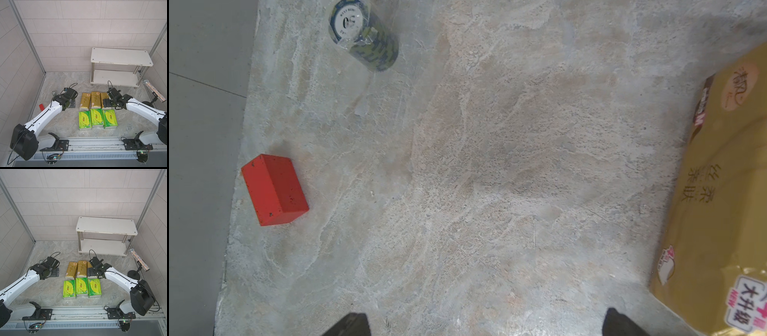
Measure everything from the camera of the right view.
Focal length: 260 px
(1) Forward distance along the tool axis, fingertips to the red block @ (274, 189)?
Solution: 14.1 centimeters
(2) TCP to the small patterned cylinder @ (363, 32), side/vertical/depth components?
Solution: 9.9 centimeters to the left, 9.2 centimeters up, 16.8 centimeters forward
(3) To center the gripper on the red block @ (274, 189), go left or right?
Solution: left
